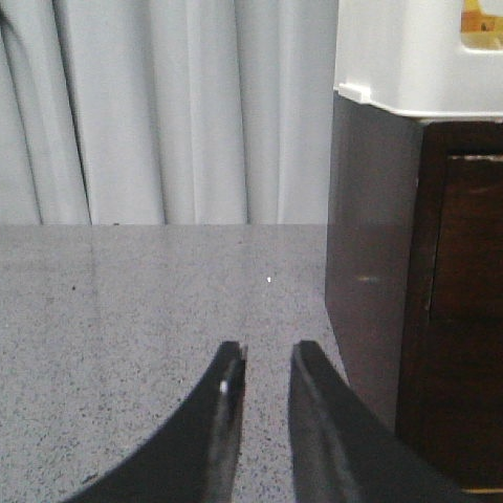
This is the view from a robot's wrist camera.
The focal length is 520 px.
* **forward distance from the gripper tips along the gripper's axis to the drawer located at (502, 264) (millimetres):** 124
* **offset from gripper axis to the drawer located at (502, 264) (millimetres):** 112 to the right; 29 down
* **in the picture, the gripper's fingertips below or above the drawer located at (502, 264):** below
